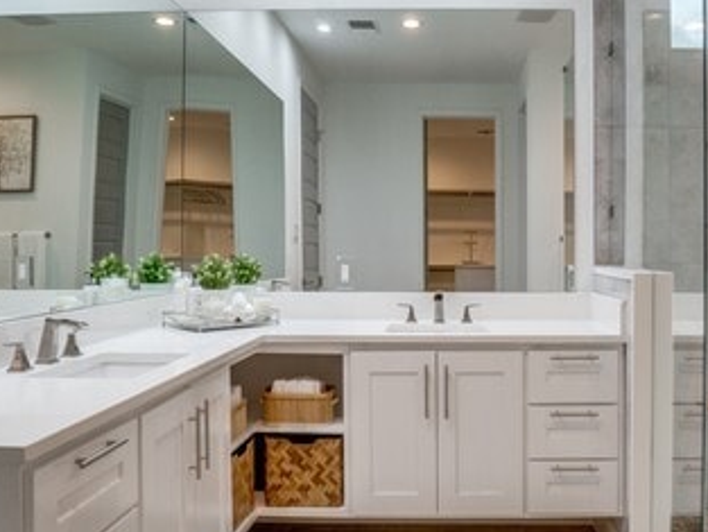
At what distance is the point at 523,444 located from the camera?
8.36 ft

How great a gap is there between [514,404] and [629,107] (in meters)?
1.40

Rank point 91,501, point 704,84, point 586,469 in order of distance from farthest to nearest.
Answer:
point 586,469, point 704,84, point 91,501

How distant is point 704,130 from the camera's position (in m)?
2.07

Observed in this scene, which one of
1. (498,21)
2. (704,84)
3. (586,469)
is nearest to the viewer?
(704,84)

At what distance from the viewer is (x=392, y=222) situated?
3169 mm

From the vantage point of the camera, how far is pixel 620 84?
9.47ft

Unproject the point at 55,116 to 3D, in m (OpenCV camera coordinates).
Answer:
(-0.89, -0.46, 2.23)

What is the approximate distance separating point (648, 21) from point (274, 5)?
1.66m

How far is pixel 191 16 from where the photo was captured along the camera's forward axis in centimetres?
322

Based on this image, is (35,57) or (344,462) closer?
(35,57)

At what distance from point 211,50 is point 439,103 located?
41.9 inches

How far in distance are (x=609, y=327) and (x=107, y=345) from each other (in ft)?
6.20

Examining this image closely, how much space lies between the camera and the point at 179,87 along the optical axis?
3.06 metres

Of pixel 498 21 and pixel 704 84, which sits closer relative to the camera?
pixel 704 84

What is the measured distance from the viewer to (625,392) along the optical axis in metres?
2.46

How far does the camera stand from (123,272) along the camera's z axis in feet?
8.98

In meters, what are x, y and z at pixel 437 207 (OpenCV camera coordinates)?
(0.40, -0.28, 3.12)

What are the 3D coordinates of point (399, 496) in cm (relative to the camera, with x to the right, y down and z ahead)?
(19, 90, 264)

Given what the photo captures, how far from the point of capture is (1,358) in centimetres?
209

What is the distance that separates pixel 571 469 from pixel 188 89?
2.28 m

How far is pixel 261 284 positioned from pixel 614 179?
1.68m
